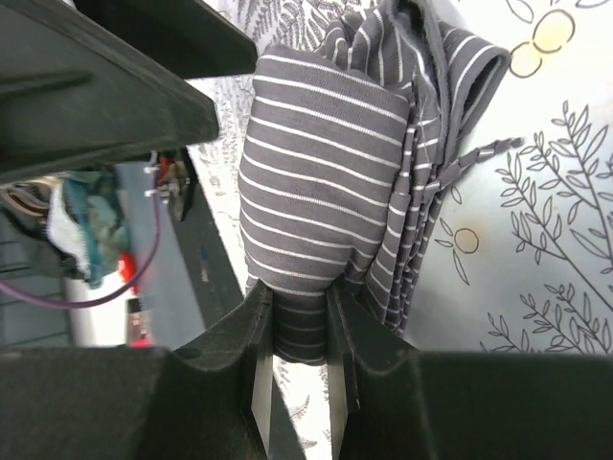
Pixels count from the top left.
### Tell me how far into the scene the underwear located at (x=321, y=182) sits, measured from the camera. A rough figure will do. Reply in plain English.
I'd say 113mm.

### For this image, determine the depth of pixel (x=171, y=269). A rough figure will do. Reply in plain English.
Estimated at 471mm.

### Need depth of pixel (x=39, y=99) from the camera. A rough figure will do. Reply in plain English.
Maybe 104mm.

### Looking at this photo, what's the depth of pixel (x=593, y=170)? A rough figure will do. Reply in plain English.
About 87mm.

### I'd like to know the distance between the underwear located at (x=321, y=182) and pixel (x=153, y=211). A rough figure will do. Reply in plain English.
Approximately 450mm.

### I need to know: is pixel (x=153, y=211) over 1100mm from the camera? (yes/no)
No.

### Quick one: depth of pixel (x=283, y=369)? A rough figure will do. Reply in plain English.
Roughly 64mm from the viewpoint.

